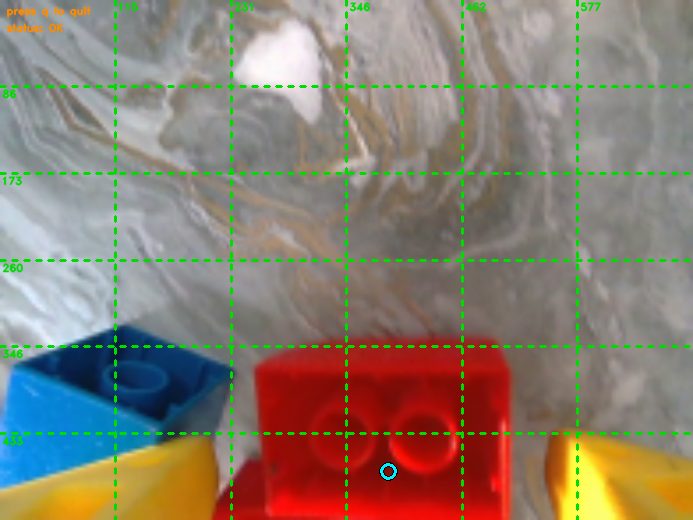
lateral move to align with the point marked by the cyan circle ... right: 0.1 centimeters
